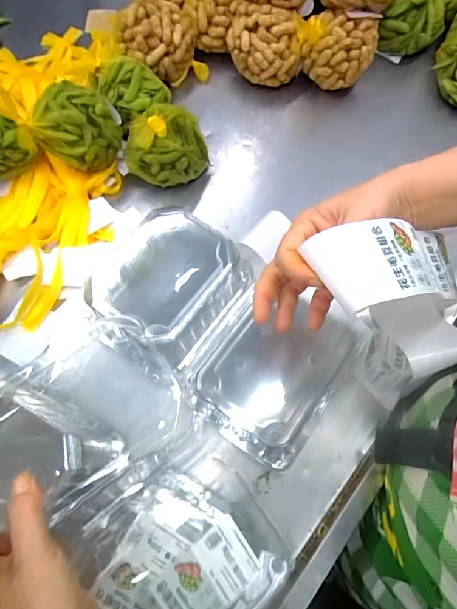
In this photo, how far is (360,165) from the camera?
0.607 metres

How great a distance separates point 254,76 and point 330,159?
0.170 metres

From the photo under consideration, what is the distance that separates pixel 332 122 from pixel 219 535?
1.934ft

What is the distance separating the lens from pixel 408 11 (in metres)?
0.602

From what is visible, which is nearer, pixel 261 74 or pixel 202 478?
pixel 202 478

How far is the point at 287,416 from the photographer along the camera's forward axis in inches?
16.32

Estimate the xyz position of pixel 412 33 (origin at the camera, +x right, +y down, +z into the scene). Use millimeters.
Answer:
(287, -422, 617)

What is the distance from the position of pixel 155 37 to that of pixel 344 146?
0.315 metres

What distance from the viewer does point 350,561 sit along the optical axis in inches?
19.43

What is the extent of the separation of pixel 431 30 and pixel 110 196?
555 mm

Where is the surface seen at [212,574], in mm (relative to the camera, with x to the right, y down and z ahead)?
(-13, 223, 319)

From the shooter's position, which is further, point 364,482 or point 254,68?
point 254,68

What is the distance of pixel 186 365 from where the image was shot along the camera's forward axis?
45.6 centimetres

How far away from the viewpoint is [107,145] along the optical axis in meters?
0.517

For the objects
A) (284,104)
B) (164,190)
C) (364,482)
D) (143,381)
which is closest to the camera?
(364,482)

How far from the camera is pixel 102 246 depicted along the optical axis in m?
0.516

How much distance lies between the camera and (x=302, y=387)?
42.3 centimetres

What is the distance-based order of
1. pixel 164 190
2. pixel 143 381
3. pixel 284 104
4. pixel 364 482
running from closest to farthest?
pixel 364 482 < pixel 143 381 < pixel 164 190 < pixel 284 104

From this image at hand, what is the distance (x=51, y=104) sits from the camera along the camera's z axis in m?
0.484

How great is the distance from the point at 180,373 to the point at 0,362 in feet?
0.718

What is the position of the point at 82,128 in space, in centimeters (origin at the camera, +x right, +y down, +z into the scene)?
(-17.6, -21.3, 49.2)

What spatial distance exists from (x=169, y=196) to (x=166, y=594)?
459 mm
